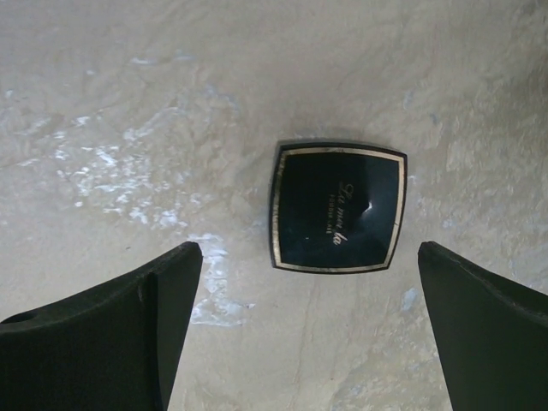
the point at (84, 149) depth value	18.3 cm
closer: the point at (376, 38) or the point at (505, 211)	the point at (376, 38)
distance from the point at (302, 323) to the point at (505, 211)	13.6 cm
